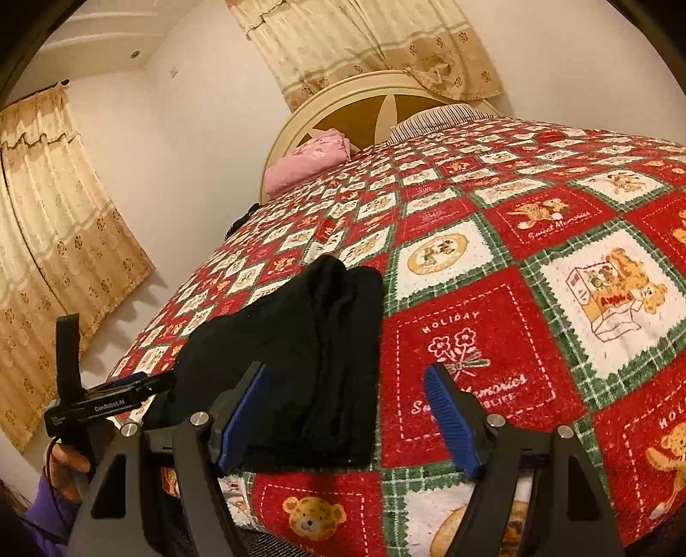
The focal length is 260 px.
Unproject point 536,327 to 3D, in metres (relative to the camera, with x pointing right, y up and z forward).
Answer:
(0.092, -0.016, 0.103)

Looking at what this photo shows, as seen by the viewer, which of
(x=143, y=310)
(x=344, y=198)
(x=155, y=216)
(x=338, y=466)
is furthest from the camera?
(x=155, y=216)

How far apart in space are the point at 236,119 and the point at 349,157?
1.13 meters

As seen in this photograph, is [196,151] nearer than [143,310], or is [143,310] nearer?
[143,310]

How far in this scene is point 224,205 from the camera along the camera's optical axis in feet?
6.92

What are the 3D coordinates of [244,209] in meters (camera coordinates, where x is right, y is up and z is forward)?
(-0.885, 0.738, 2.107)

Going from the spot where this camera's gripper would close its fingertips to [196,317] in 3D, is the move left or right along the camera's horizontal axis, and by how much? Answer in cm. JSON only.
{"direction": "left", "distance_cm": 30.8}

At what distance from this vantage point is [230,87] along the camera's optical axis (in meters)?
1.50

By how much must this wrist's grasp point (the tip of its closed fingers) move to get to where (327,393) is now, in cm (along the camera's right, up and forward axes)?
(-1.1, -1.9, 1.1)

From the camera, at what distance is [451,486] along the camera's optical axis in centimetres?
8.0

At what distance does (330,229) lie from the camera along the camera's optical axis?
48.3 centimetres

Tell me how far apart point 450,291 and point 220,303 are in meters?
0.43

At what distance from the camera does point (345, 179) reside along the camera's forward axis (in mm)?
922

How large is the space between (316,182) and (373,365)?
125.6cm

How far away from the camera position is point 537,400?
8.0 centimetres

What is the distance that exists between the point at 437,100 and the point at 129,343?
99.14 inches

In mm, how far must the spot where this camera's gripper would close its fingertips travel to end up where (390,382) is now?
28

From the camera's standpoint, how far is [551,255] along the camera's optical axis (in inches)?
4.79

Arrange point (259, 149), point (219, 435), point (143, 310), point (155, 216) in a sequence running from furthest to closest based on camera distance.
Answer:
1. point (259, 149)
2. point (155, 216)
3. point (143, 310)
4. point (219, 435)

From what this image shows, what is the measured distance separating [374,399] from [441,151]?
2.542 ft

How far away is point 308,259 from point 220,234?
6.889 ft

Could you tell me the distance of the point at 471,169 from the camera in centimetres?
42.3

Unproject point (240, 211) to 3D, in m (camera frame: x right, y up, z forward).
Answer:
(-0.934, 0.732, 2.126)

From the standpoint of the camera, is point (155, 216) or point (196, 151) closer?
point (155, 216)

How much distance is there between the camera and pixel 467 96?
1.25m

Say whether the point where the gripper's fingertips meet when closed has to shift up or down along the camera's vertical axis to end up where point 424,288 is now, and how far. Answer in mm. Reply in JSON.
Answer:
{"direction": "up", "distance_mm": 40}
